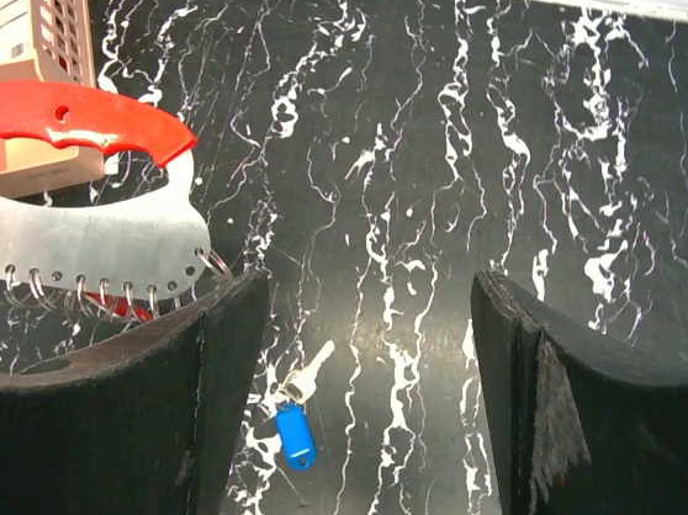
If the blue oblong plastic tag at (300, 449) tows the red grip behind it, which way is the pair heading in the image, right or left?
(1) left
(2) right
2
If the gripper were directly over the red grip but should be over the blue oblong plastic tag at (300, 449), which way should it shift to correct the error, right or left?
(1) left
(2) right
2
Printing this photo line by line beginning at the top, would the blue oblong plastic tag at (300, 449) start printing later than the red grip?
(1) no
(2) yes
2
